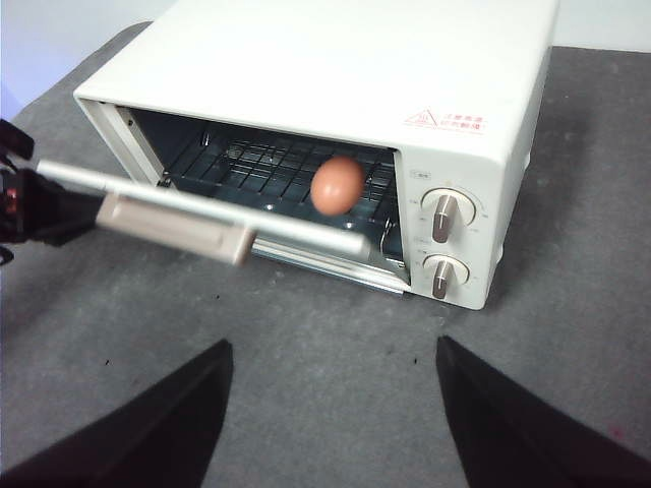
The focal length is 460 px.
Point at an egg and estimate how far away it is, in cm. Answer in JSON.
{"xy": [338, 182], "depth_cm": 39.3}
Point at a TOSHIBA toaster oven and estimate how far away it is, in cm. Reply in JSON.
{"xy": [222, 107], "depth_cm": 33.8}
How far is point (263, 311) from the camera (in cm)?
46.5
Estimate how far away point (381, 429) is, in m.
0.375
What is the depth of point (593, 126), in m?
0.550
